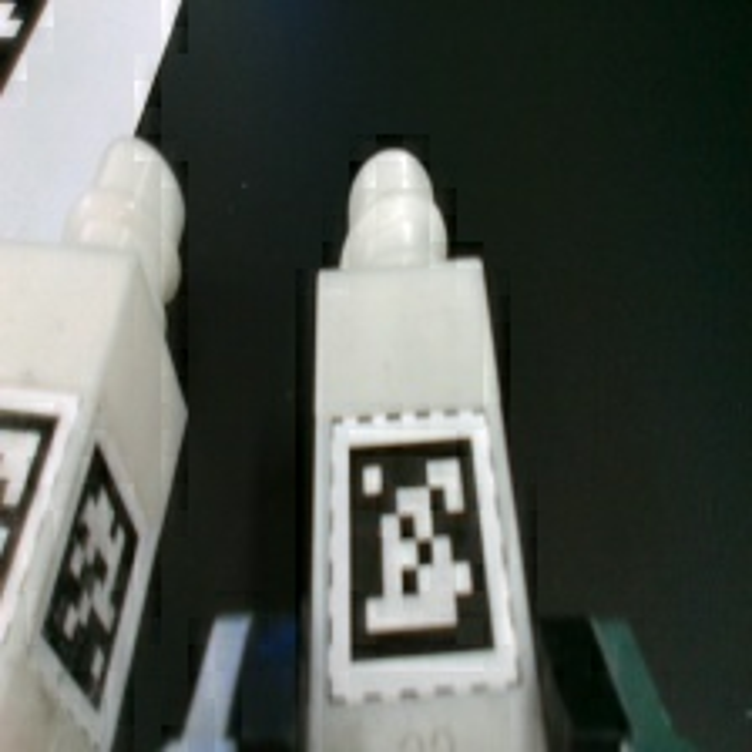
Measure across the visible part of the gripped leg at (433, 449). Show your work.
Physical size ~ 2.9 cm
Endpoints: (313, 449), (505, 449)
Size in the image = 505 - 313 = 192 px
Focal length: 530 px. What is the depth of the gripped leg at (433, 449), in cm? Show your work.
Distance from the camera = focal length * physical size / size in the image = 530 * 2.9 / 192 = 8.0 cm
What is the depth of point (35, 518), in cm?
8.2
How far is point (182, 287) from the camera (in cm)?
14.1
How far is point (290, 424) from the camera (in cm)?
12.4
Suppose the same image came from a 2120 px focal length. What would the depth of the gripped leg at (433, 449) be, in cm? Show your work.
Distance from the camera = focal length * physical size / size in the image = 2120 * 2.9 / 192 = 32.0 cm
